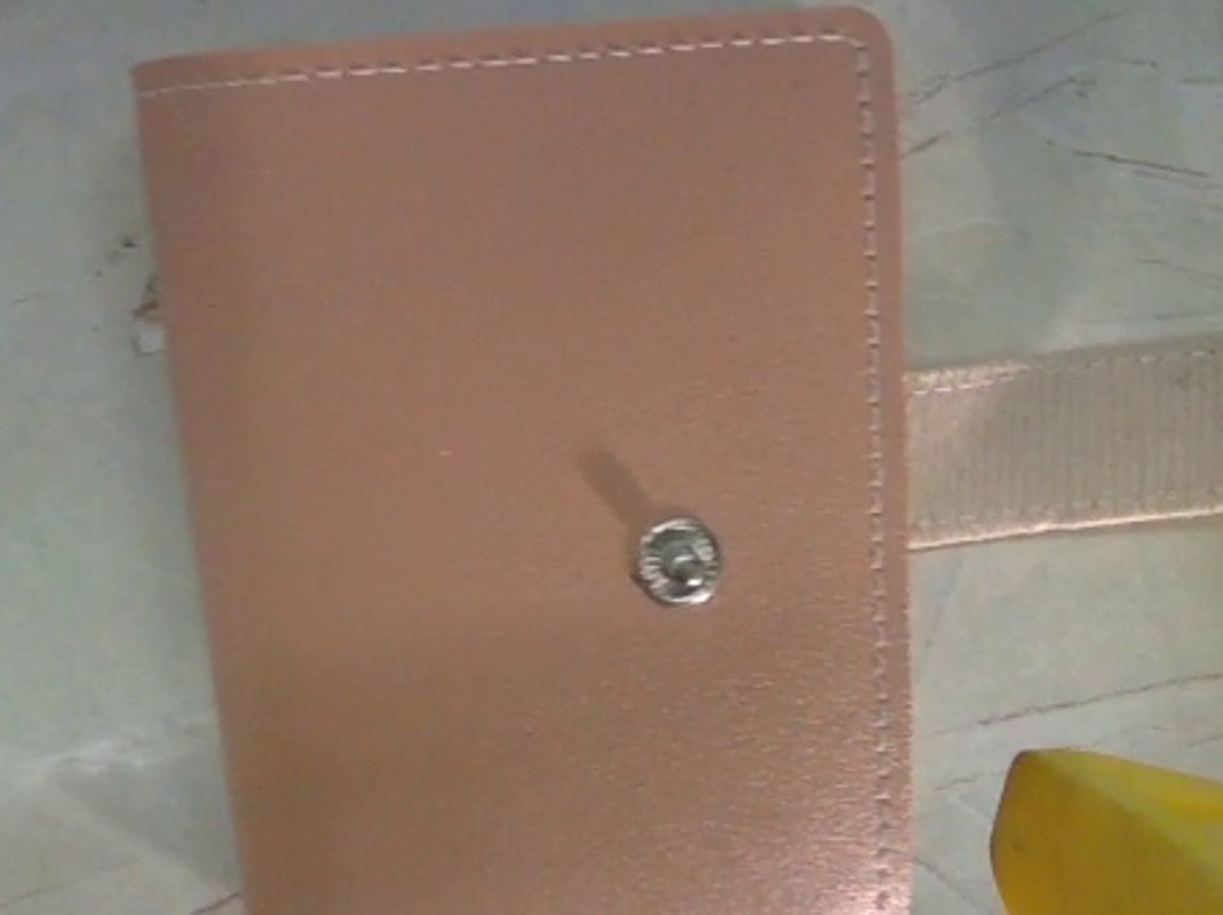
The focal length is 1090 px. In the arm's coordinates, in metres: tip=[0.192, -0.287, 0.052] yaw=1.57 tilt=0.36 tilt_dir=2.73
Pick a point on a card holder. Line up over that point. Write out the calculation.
Card holder: at (514, 525)
Spot straight below the gripper: (437, 731)
Gap right in the picture ≈ 0.008 m
Gap up in the picture ≈ 0.022 m
Picture right, in the arm's axes = (cos(yaw), sin(yaw)) = (cos(1.57), sin(1.57)) = (0.001, 1.000)
Picture up, in the arm's axes = (-sin(yaw), cos(yaw)) = (-1.000, 0.001)
Move = gap right * picture right + gap up * picture up = 0.008 * (0.001, 1.000) + 0.022 * (-1.000, 0.001) = (-0.022, 0.008) m
New position = tip + move = (0.192, -0.287) + (-0.022, 0.008) = (0.170, -0.279) m
Distance to move = sqrt((-0.022)^2 + 0.008^2) = 0.023 m
Lined up to begin with (within 0.02 m)? 0.023 >= 0.02, so no
